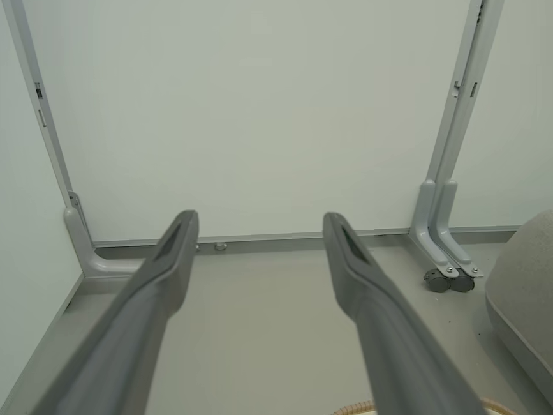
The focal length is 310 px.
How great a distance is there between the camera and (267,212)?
0.865 meters

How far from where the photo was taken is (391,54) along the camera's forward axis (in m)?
0.717

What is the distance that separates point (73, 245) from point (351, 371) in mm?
659

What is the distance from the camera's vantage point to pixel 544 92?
31.90 inches

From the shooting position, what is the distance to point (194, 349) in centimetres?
65.7

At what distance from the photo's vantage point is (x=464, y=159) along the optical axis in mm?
874

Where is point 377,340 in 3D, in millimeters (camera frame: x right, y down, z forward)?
(22, 30, 71)

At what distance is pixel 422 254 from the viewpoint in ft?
3.114

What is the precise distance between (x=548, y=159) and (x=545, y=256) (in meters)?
0.526

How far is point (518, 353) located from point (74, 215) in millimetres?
931

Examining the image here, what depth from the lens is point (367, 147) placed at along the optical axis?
81.9 centimetres

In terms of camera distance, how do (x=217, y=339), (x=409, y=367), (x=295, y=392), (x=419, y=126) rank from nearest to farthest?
1. (x=409, y=367)
2. (x=295, y=392)
3. (x=217, y=339)
4. (x=419, y=126)

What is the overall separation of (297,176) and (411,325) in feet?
2.520

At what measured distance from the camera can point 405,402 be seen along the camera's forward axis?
58mm

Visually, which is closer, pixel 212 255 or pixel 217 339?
pixel 217 339

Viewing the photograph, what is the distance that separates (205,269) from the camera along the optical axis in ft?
2.877

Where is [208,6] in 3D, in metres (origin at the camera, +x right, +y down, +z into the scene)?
(-0.136, -0.406, 0.610)

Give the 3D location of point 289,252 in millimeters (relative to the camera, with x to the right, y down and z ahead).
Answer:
(43, 136, 956)

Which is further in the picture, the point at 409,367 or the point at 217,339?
the point at 217,339

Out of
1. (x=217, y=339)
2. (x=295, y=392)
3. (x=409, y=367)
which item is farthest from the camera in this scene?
(x=217, y=339)

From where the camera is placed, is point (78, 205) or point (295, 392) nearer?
point (295, 392)

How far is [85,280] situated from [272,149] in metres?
0.569

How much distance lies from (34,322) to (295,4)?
0.803 m
